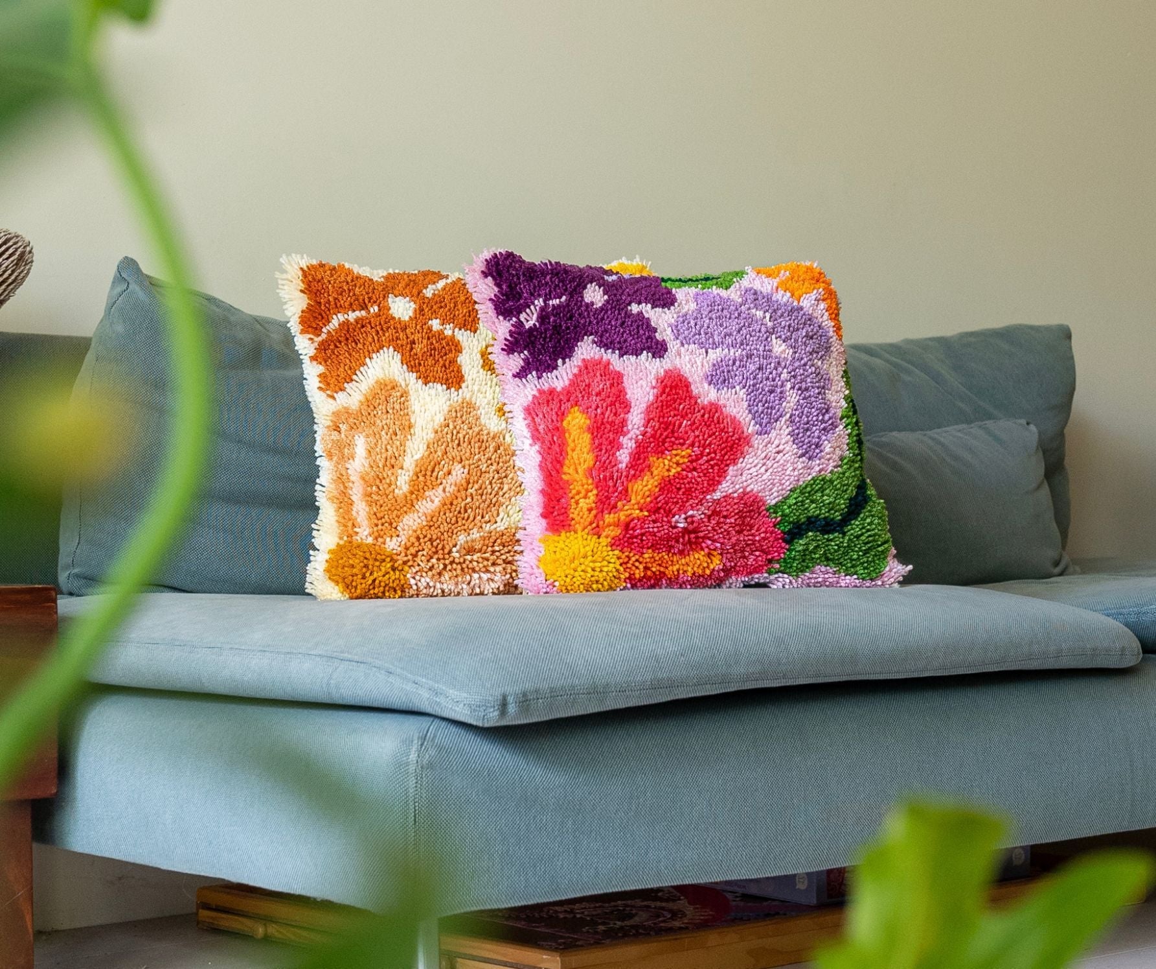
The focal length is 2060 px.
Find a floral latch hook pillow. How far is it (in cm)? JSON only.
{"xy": [681, 428], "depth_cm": 232.0}
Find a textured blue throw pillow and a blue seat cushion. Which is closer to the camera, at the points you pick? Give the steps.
Textured blue throw pillow: at (241, 458), depth ≈ 240.8 cm
Blue seat cushion: at (587, 642), depth ≈ 190.6 cm
Compare the depths: 190.6 < 240.8
Closer: blue seat cushion
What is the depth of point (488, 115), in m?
3.004
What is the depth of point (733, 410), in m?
2.352
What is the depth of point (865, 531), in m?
2.373
